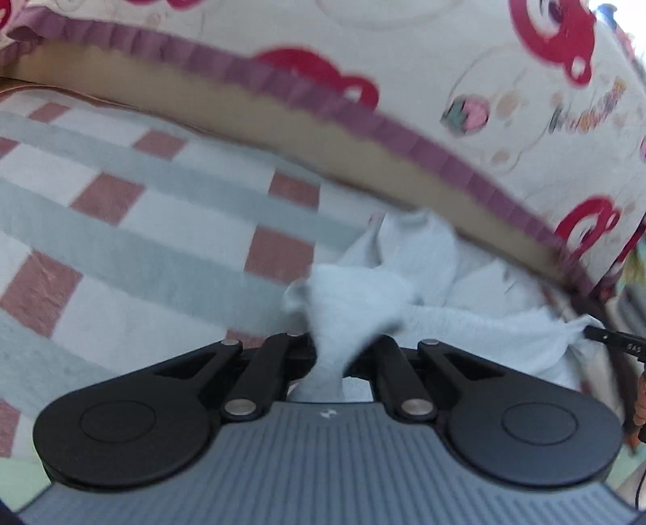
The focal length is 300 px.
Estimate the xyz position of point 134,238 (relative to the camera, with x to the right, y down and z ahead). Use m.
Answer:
(-0.184, -0.012, 0.245)

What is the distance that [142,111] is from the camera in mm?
377

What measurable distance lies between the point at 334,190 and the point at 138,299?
0.321 metres

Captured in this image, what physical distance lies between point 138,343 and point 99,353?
3.4 centimetres

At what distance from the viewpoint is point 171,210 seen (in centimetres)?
28.7

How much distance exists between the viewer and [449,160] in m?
0.476

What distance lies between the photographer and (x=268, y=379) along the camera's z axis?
7.2 cm

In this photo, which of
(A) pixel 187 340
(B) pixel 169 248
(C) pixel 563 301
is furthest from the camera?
(C) pixel 563 301

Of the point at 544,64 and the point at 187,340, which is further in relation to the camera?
the point at 544,64

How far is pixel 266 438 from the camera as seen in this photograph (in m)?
0.050

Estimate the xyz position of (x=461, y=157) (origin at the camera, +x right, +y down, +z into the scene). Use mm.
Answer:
(237, -163, 470)

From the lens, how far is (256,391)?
2.60 inches

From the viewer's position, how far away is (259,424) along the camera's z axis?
0.054 m

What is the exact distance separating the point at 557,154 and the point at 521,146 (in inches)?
3.70

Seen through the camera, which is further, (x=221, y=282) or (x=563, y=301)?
(x=563, y=301)

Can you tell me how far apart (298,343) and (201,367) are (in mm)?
36

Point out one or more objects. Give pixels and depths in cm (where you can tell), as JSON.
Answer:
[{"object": "checked blanket", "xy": [121, 226], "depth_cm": 24.6}, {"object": "bear-print cushion", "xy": [464, 53], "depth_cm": 35.7}, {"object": "pale blue garment", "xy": [424, 259]}]

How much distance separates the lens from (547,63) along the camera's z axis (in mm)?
331
